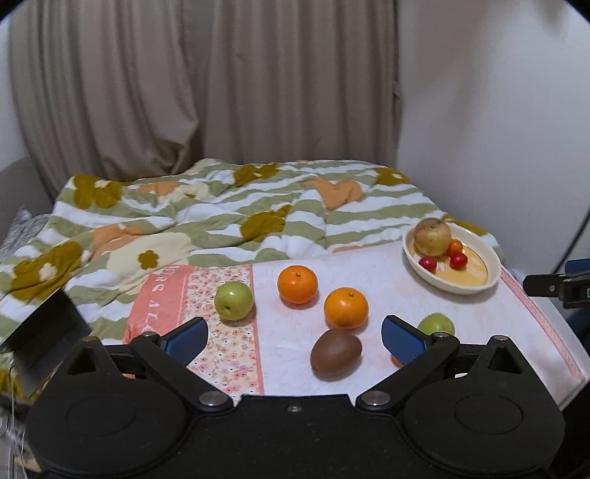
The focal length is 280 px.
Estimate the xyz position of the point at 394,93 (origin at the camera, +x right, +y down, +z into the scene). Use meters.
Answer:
(0.531, -0.884, 1.227)

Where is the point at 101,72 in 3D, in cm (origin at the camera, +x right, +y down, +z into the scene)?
(-93.2, -89.1, 84.9)

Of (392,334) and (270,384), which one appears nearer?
(392,334)

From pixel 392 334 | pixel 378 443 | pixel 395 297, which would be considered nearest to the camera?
pixel 378 443

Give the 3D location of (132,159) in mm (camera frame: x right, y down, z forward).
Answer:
(-832, -500, 1174)

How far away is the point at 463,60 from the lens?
0.740m

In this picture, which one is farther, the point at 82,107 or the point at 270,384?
the point at 82,107

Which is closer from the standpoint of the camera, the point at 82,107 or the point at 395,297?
the point at 395,297

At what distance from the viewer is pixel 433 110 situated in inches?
40.93

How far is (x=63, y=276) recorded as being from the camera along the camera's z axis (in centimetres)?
69.3

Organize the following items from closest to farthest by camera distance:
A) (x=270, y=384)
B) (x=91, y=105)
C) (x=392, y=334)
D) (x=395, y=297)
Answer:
(x=392, y=334)
(x=270, y=384)
(x=395, y=297)
(x=91, y=105)

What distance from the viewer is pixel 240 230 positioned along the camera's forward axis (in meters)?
0.854

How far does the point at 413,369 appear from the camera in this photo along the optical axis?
75 mm

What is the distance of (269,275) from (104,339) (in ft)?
1.540

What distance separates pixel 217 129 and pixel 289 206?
701mm

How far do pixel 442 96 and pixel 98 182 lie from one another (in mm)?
1535

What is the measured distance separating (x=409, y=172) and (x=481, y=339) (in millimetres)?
1248

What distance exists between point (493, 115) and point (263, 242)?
952 millimetres

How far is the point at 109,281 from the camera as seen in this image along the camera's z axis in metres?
0.670

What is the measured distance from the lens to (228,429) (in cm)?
5.1

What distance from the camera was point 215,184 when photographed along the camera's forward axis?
44.00 inches

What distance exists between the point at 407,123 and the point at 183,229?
1214 mm

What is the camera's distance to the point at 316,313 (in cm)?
38.1
